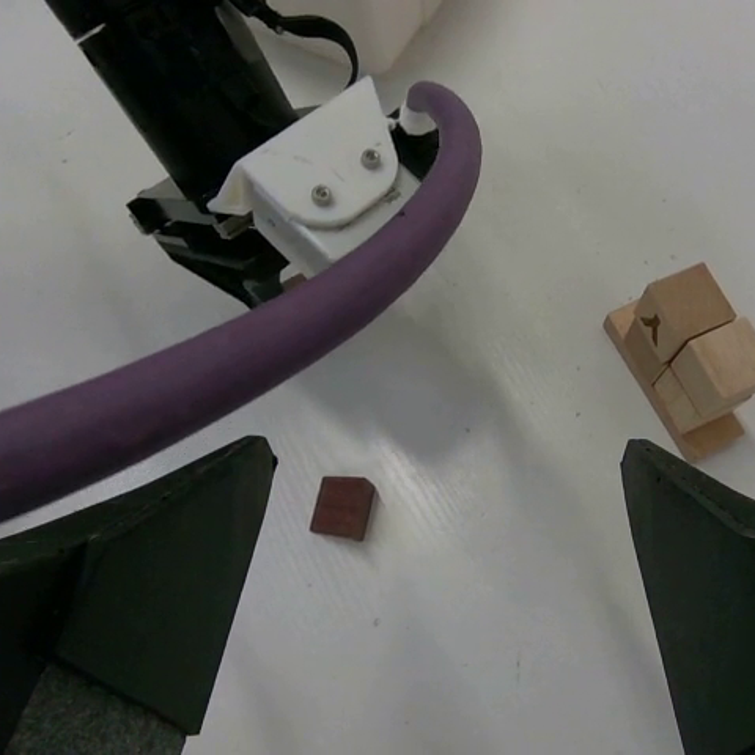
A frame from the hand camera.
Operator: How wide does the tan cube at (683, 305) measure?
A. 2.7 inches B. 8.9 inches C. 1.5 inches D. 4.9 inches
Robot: C.
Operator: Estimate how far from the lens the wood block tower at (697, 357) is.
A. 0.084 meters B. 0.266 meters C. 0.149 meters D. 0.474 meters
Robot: B.
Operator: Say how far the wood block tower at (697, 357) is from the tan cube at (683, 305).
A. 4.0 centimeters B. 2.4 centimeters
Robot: B.
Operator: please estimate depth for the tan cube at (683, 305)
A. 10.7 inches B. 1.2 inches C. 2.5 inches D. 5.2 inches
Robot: A.
